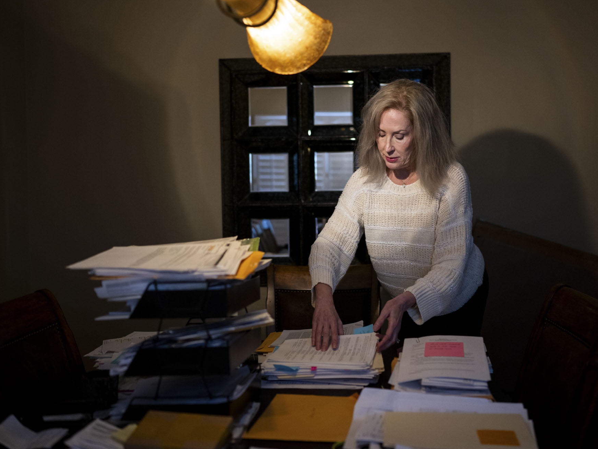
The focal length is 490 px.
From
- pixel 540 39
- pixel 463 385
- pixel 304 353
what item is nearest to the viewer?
pixel 463 385

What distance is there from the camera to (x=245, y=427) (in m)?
0.91

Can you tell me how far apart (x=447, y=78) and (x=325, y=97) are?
0.65m

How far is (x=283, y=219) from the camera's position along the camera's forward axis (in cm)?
281

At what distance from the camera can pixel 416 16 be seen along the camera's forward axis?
2598 millimetres

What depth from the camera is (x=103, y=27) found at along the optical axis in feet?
9.09

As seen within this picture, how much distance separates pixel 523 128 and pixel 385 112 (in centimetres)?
130

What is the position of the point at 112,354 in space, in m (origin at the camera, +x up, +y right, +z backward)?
(-0.34, -0.49, -1.32)

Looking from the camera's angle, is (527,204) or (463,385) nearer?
(463,385)

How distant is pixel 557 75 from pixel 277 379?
227cm

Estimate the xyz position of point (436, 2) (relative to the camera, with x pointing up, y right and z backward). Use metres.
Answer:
(1.17, 0.73, -2.58)

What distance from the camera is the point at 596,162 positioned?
252 cm

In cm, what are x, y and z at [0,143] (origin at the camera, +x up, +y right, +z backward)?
(43, -158, -267)

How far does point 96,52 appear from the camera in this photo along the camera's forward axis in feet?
9.15

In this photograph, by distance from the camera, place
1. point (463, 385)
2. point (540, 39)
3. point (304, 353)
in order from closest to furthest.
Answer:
1. point (463, 385)
2. point (304, 353)
3. point (540, 39)

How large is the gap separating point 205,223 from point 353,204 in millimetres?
1291

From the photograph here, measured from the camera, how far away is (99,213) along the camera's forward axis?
112 inches

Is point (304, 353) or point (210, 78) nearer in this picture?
point (304, 353)

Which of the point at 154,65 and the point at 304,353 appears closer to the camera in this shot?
the point at 304,353

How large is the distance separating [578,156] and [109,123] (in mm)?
2547

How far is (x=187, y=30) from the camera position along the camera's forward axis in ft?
8.94

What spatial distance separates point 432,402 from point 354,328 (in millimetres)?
556

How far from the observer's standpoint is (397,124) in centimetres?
162
